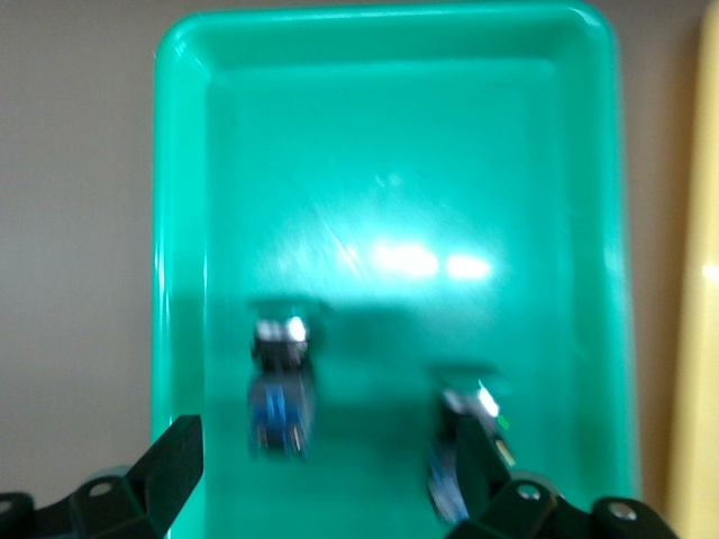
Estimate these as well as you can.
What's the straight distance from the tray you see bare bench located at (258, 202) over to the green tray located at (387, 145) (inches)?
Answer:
3.3 inches.
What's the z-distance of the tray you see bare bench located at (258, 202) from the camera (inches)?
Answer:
10.4 inches.
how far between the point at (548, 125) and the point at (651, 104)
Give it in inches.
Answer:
2.4 inches.
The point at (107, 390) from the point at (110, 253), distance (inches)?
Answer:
3.3 inches.
